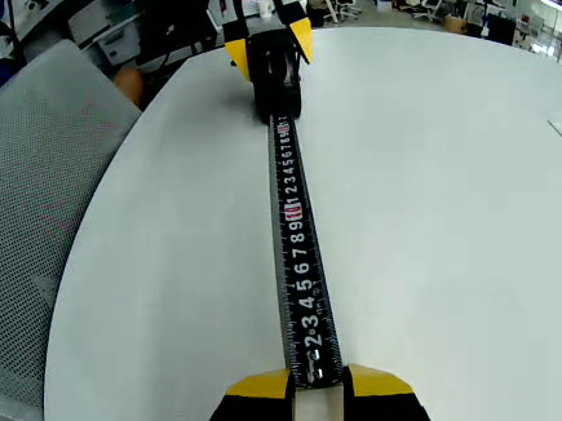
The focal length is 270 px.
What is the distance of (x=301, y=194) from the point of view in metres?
0.177

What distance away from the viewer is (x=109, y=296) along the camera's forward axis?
0.170 meters

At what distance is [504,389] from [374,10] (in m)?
5.961

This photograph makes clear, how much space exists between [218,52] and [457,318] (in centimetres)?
62.7

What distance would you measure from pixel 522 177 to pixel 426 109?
12.4 cm

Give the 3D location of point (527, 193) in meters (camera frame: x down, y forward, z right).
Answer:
(-0.022, 0.161, 0.204)

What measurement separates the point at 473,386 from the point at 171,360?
0.554ft

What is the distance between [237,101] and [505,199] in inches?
11.92

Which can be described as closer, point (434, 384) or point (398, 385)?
point (398, 385)

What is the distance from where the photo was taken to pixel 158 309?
157 mm

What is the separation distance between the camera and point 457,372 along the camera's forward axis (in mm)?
100

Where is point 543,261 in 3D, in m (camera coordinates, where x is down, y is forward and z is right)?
(0.030, 0.123, 0.181)

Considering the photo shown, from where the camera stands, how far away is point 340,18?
3730 millimetres

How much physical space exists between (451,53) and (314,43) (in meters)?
0.260

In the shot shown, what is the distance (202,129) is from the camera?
0.287m

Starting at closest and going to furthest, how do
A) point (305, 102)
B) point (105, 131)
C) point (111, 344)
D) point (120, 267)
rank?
point (111, 344)
point (120, 267)
point (305, 102)
point (105, 131)

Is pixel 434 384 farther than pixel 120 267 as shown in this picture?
No

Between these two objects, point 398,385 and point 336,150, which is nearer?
point 398,385

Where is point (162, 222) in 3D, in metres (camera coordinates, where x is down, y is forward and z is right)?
(0.008, 0.205, -0.095)

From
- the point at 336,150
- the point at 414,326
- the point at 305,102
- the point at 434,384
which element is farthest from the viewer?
the point at 305,102

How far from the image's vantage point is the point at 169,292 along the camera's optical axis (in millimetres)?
163

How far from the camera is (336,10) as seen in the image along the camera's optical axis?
3.721 metres

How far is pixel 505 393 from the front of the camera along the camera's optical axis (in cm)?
8.3
